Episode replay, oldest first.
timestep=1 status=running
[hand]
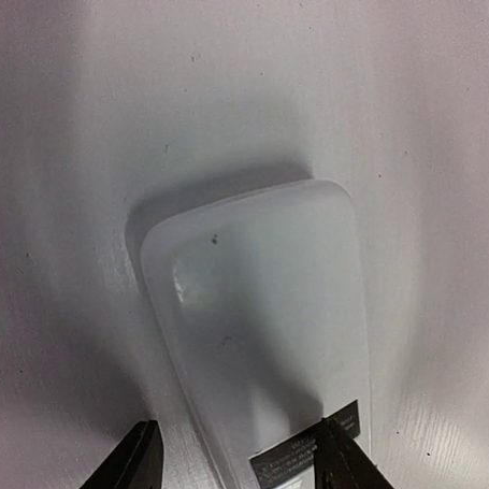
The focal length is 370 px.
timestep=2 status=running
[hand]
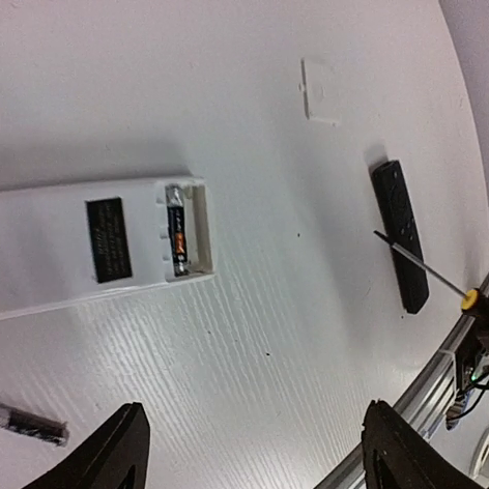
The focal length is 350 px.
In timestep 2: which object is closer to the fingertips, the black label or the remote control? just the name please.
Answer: black label
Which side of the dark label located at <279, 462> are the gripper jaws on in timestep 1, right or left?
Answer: left
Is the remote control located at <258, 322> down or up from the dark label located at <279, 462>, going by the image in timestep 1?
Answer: up
